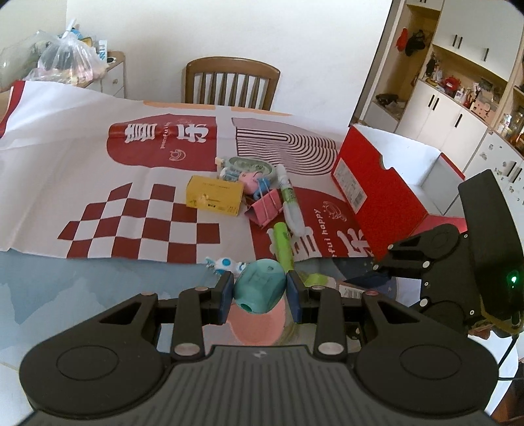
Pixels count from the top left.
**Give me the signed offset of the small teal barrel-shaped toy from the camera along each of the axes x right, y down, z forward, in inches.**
(0.0, 1.6, 5.5)

